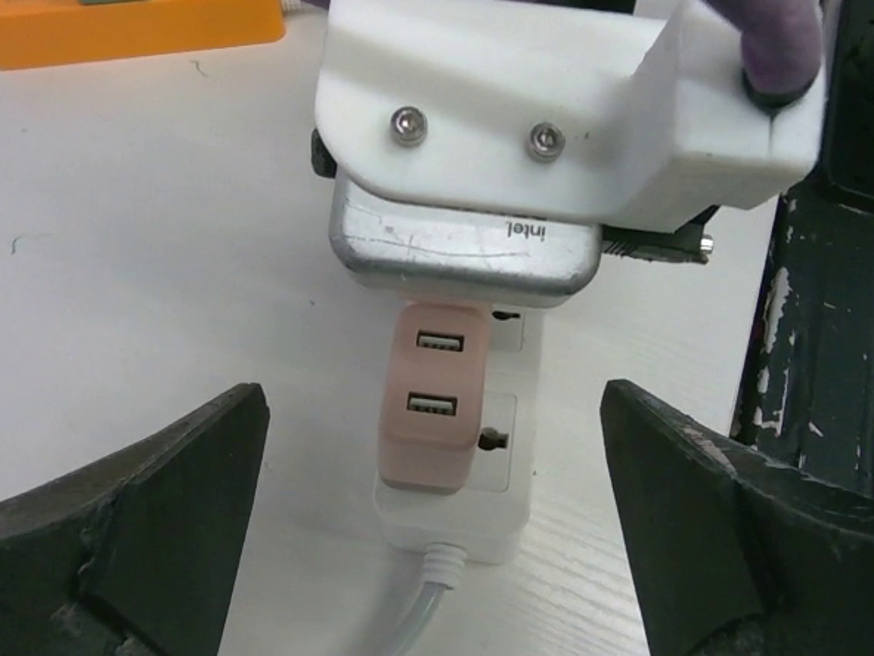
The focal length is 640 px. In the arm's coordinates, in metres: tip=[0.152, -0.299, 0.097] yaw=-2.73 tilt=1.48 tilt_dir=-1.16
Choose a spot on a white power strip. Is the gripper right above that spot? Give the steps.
White power strip: pixel (473, 519)
Going straight down, the gripper lands at: (433, 395)
Error right in the picture ≈ 0.012 m
Error up in the picture ≈ -0.011 m
Picture right, in the arm's axes = (cos(yaw), sin(yaw)) = (cos(-2.73), sin(-2.73)) = (-0.916, -0.400)
Picture up, in the arm's axes = (-sin(yaw), cos(yaw)) = (0.400, -0.916)
Move = error right × picture right + error up × picture up = 0.012 × (-0.916, -0.400) + (-0.011) × (0.400, -0.916) = (-0.015, 0.005) m
New position = tip + move = (0.152, -0.299) + (-0.015, 0.005) = (0.137, -0.294) m
Distance to move = √((-0.015)² + 0.005²) = 0.016 m
Lined up (within 0.02 m)? 0.016 < 0.02, so yes
